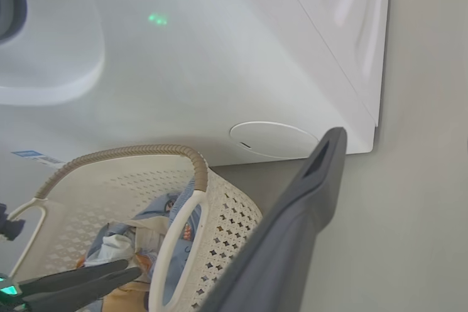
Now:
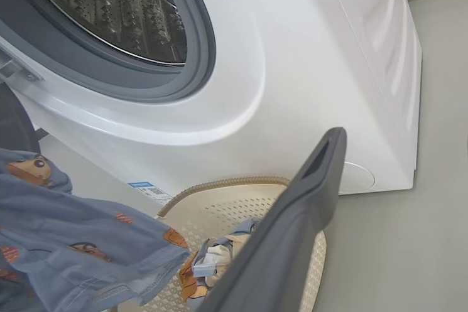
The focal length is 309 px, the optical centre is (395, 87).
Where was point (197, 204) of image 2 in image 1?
[93, 179]
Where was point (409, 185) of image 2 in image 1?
[368, 148]
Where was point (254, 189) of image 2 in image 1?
[161, 159]
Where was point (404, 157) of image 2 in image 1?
[359, 112]
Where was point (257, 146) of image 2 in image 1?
[141, 105]
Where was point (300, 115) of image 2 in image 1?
[181, 59]
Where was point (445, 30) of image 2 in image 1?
out of view
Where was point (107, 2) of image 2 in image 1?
out of view
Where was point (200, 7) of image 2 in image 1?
out of view
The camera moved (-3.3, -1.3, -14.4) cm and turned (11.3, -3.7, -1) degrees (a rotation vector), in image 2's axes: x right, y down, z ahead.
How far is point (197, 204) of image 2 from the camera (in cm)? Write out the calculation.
Match in image 1: (93, 179)
Lens distortion: too large to triangulate
Depth by eye ≈ 53.3 cm
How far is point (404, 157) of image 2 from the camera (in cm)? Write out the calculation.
Match in image 1: (359, 112)
Lens distortion: small
Corrected for the turn = (359, 112) rotated by (-11.3, 3.7, 1) degrees = (377, 174)
Parallax in x = 377 - 404 = -27 px
Pixels from centre = 377 - 395 = -18 px
Depth = (focal length × move right - pixels from centre × move ahead) / parallax = (309 × (-3.3) - (-18) × (-14.4)) / (-27) = (-1019.7 - 259.2) / (-27) = -1278.9 / (-27) = 47.4 cm
